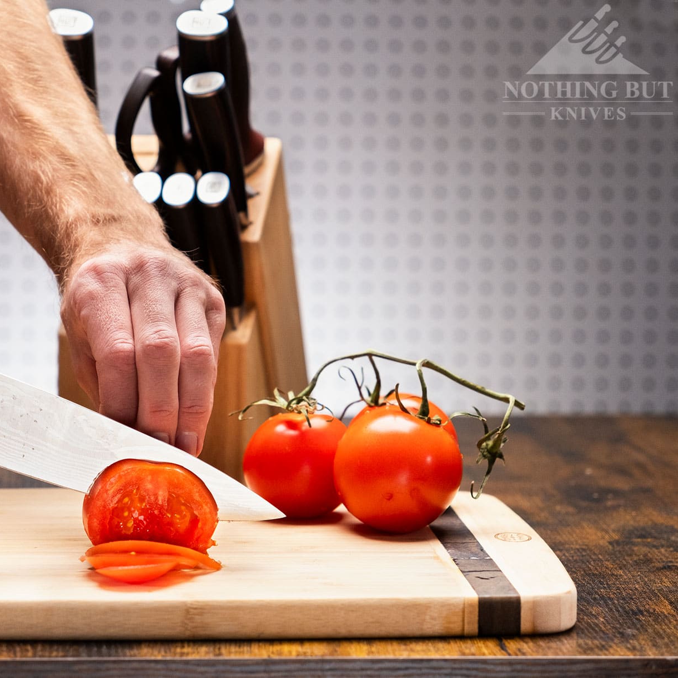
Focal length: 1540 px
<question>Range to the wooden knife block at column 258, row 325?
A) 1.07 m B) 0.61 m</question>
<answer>A</answer>
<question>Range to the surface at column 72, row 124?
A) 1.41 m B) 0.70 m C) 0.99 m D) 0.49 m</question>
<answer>C</answer>
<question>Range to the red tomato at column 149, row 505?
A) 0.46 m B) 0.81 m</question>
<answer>B</answer>
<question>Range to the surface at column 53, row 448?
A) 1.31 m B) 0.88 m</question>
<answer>B</answer>
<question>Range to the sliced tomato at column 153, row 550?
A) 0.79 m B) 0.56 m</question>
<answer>A</answer>
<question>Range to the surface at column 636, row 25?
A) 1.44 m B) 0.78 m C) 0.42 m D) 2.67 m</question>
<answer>A</answer>
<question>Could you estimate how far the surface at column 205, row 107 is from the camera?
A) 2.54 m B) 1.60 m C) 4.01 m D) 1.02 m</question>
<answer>D</answer>
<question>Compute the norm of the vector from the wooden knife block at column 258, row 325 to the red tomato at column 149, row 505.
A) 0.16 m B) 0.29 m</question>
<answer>B</answer>
